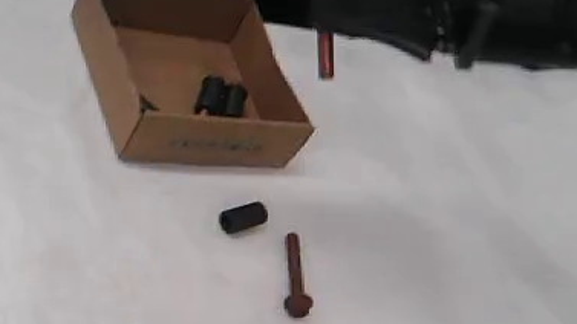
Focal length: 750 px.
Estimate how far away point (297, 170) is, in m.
0.639
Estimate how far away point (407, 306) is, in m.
0.604
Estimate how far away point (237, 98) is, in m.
0.626
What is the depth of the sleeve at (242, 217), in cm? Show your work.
Actual span ≈ 3.8 cm
Endpoints: (219, 224), (266, 211)
Span in the image = √((266 − 219)² + (224 − 211)²) = 49 px
Distance from the camera = focal length × actual span / span in the image = 750 × 3.8 / 49 = 58.2 cm
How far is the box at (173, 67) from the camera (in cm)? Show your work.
Actual span ≈ 16.4 cm
Endpoints: (84, 64), (283, 72)
Span in the image = √((283 − 84)² + (72 − 64)²) = 199 px
Distance from the camera = focal length × actual span / span in the image = 750 × 16.4 / 199 = 61.8 cm
